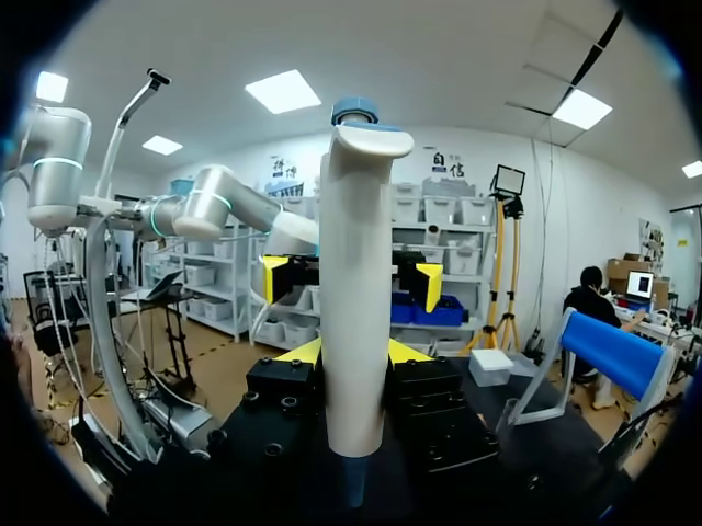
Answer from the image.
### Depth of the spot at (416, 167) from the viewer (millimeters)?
around 2358 mm

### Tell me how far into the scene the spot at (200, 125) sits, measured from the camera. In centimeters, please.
around 214.0 cm

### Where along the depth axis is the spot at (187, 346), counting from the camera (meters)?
around 1.894 m

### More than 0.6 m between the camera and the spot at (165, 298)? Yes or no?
yes

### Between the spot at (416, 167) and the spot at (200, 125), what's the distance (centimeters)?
around 278.7 cm

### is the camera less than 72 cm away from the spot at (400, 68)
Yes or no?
no

